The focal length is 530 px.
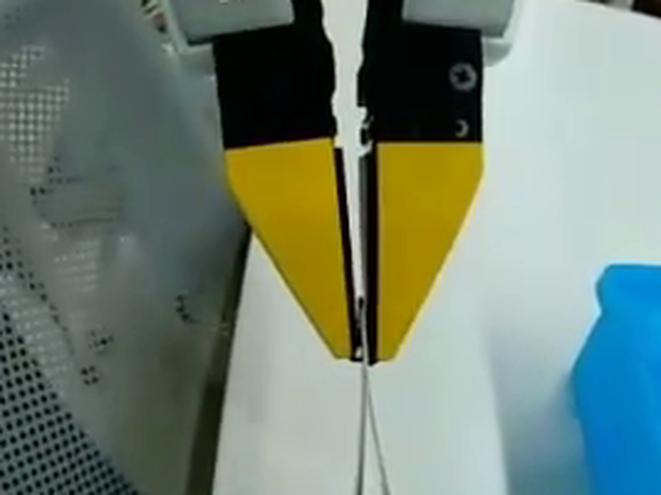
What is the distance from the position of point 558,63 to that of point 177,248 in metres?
0.380

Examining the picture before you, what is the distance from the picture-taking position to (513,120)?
33.7 cm

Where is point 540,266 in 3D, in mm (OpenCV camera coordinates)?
(99, 8, 234)

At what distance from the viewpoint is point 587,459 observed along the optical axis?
16.0cm

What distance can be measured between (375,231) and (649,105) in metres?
0.403

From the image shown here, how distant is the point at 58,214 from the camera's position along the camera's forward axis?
174mm

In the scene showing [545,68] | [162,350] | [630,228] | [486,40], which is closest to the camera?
[486,40]

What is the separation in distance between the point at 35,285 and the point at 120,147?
0.225ft

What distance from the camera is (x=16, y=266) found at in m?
0.158

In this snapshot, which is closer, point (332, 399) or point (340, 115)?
point (332, 399)

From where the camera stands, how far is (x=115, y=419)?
6.91 inches

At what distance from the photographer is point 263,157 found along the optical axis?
95 mm

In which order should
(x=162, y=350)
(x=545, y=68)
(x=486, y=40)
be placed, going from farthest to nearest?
(x=545, y=68) → (x=162, y=350) → (x=486, y=40)

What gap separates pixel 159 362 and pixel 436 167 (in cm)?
15.0

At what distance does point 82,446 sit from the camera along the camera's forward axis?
0.533 ft

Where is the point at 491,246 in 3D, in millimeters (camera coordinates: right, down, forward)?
(77, -1, 243)

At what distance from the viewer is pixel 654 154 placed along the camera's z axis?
1.037 ft

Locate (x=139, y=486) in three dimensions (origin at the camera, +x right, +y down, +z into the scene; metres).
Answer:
(-0.073, 0.088, 0.172)

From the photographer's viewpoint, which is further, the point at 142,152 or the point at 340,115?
the point at 340,115

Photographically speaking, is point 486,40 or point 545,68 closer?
point 486,40

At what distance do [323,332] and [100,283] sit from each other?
120 mm

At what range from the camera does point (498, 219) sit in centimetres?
25.9

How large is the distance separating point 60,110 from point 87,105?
0.014 metres
